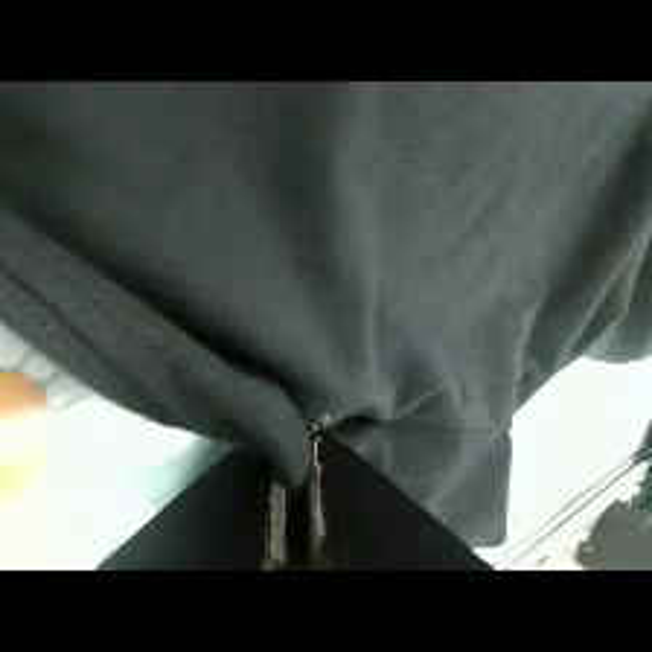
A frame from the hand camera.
Question: Give me the range from the camera to pixel (283, 129).
A: 10.0 cm
B: 16.3 cm
Answer: B

Question: Does pixel (583, 510) sit beyond the 92 cm mark from the camera?
A: Yes
B: No
Answer: B

Question: is pixel (615, 528) nearer to camera compared to pixel (187, 112)
A: Yes
B: No
Answer: B

Question: I want to know how far pixel (245, 187) is from the camera.
A: 16.4 cm
B: 6.5 cm
C: 10.4 cm
Answer: A

